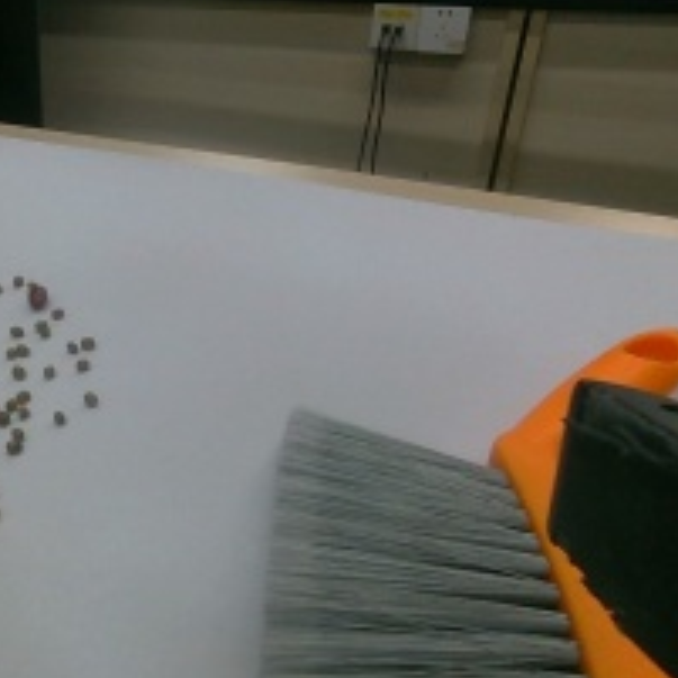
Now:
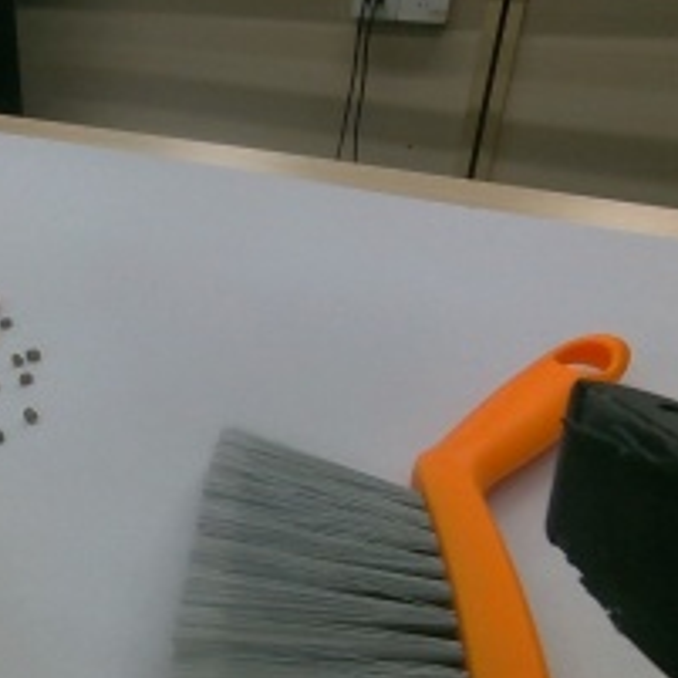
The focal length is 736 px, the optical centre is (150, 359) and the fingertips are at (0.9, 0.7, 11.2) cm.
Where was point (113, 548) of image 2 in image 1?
[186, 524]
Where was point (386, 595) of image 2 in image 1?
[483, 568]
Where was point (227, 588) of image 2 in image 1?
[314, 560]
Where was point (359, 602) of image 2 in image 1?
[454, 574]
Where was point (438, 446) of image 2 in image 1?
[516, 428]
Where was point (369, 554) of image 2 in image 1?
[457, 529]
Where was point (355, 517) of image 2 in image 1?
[439, 494]
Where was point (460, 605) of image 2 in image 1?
[560, 578]
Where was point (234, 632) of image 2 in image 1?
[327, 600]
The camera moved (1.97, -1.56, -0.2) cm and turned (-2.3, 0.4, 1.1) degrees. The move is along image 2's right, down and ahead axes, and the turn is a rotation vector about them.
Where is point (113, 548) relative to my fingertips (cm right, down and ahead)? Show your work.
Match in image 1: (186, 524)
Lens distortion: small
With the camera's turn undone = (186, 524) rotated by (2.3, -0.4, -1.1) degrees = (183, 493)
Shift in x = 183 - 113 = 70 px
Pixels from centre = 183 - 150 = 33 px
Depth = (focal length * move right - pixels from centre * move ahead) / shift = (736 * 1.97 - 33 * (-0.2)) / 70 = (1449.92 - (-6.6)) / 70 = 1456.52 / 70 = 20.8 cm
Right of the camera = (x - centre x) * depth / focal length = (113 - 150) * 20.8 / 736 = -1.0 cm
Down from the camera = (y - centre y) * depth / focal length = (548 - 359) * 20.8 / 736 = 5.3 cm
From the fingertips = (right, down, depth) - fingertips = (-1.0, 5.3, 20.8) - (0.9, 0.7, 11.2) = (-1.9, 4.6, 9.6) cm
Between the fingers? no
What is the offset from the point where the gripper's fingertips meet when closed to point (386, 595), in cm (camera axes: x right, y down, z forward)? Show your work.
Match in image 1: (483, 568)
Lens distortion: small
With the camera's turn undone = (483, 568) rotated by (2.3, -0.4, -1.1) degrees = (477, 530)
Shift in x = 477 - 386 = 91 px
Pixels from centre = 477 - 150 = 327 px
Depth = (focal length * move right - pixels from centre * move ahead) / shift = (736 * 1.97 - 327 * (-0.2)) / 91 = (1449.92 - (-65.4)) / 91 = 1515.32 / 91 = 16.7 cm
Right of the camera = (x - centre x) * depth / focal length = (386 - 150) * 16.7 / 736 = 5.4 cm
Down from the camera = (y - centre y) * depth / focal length = (595 - 359) * 16.7 / 736 = 5.4 cm
From the fingertips = (right, down, depth) - fingertips = (5.4, 5.4, 16.7) - (0.9, 0.7, 11.2) = (4.5, 4.7, 5.5) cm
Between the fingers? no
